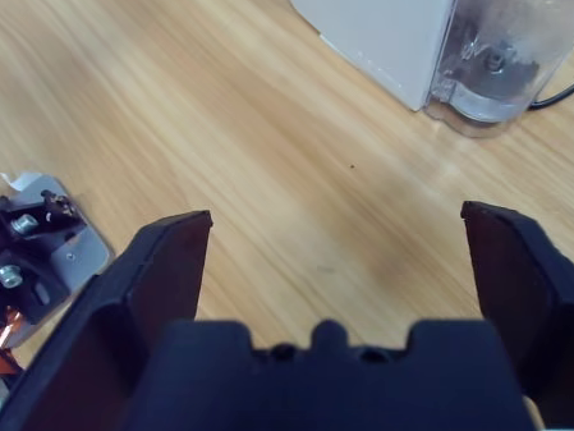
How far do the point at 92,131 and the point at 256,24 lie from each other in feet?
0.612

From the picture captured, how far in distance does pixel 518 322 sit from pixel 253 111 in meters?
0.310

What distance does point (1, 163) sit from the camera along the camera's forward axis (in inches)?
15.13

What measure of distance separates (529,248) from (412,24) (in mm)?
221

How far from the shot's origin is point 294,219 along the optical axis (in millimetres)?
315

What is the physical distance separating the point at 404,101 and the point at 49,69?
354 mm

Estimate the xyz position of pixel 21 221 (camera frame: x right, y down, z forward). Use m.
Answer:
(-0.202, 0.005, 0.311)

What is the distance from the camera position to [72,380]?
0.066 metres

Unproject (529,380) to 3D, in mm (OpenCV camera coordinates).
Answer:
(53, 36, 77)

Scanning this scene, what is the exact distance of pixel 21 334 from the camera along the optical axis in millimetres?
315

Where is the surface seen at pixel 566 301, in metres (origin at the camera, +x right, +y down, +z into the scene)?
(0.054, 0.017, 0.068)

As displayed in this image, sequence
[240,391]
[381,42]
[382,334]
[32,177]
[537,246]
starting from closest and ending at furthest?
[240,391] → [537,246] → [382,334] → [381,42] → [32,177]

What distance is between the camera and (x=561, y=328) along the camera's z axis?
0.070 m

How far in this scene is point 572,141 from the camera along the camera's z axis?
11.60 inches

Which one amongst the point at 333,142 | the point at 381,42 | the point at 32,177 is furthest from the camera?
the point at 32,177

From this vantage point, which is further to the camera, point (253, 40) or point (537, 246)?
point (253, 40)

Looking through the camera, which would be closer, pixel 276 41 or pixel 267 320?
pixel 267 320

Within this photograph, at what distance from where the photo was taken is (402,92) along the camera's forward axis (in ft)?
1.052

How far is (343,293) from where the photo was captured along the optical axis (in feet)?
0.944

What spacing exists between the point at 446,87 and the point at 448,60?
0.026m

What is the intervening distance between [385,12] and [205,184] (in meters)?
0.196

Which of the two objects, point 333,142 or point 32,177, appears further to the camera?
point 32,177

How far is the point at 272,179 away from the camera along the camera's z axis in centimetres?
33.0
